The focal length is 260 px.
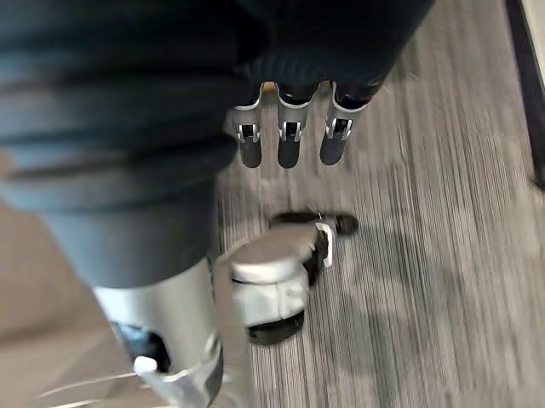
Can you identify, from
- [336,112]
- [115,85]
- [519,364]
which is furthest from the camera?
[519,364]

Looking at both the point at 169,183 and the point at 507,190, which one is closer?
the point at 169,183

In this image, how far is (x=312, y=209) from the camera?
0.628m

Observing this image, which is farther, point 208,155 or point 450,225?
point 450,225

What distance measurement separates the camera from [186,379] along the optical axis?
0.108 metres

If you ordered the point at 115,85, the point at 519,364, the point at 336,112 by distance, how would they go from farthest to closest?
the point at 519,364
the point at 336,112
the point at 115,85

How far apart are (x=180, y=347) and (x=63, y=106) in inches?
3.57

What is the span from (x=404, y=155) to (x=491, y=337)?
453 mm

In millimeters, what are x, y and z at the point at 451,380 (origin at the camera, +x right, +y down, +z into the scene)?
(423, 380, 579)

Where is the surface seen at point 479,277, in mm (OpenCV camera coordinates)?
(486, 145, 580)

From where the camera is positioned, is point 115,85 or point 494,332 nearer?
point 115,85

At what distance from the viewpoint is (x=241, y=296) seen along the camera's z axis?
262 mm

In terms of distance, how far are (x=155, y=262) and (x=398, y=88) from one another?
716mm

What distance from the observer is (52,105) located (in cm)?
4.8

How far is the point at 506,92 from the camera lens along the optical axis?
0.596 meters

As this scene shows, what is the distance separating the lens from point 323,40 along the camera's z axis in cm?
6.8

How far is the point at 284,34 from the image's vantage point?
0.064 meters

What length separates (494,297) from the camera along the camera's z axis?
573 millimetres

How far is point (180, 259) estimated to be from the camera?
88 mm

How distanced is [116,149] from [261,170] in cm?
59.9

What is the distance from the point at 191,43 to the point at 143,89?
0.013 meters

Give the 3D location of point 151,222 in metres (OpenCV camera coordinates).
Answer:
(-0.029, 0.002, 0.066)

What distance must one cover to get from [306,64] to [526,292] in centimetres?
79.0
